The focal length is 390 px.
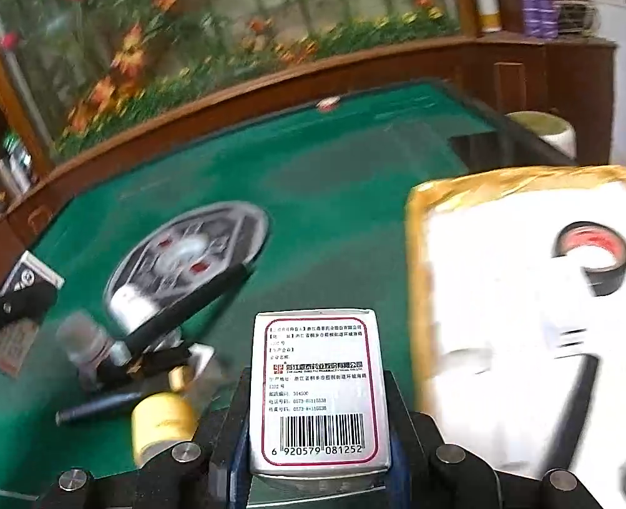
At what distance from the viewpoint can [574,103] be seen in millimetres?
1170

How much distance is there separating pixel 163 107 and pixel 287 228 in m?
1.198

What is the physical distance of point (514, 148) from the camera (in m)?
0.381

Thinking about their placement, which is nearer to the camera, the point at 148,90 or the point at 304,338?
the point at 304,338

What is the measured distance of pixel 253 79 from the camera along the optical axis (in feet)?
4.241

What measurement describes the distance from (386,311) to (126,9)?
4.696 feet

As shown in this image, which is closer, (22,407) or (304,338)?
(304,338)

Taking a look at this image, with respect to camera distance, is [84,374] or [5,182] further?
[5,182]

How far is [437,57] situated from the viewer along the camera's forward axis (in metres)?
1.212

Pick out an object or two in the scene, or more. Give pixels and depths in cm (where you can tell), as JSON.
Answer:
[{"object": "green table", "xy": [321, 182], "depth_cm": 42.7}, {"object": "red-bordered barcode box", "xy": [319, 391], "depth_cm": 9.4}, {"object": "small clear bottle", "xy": [87, 341]}, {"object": "dark pen", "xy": [102, 408], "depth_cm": 21.3}, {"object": "yellow-capped bottle", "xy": [163, 422], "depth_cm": 17.7}]

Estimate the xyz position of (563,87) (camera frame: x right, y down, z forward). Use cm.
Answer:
(94.2, -66.0, 113.7)

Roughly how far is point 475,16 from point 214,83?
1.021m

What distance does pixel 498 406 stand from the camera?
16.6cm

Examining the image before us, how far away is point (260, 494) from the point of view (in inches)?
6.70

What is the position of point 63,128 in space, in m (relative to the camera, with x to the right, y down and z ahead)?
(-1.010, -0.541, 1.277)

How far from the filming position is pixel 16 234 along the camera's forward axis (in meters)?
1.273

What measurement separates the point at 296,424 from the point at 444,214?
0.219m

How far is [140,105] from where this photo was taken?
1276mm
